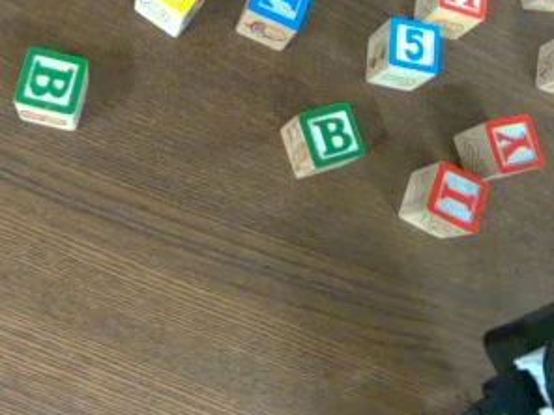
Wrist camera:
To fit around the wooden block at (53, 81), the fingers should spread 34 mm.
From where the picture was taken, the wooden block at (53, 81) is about 299 mm away.
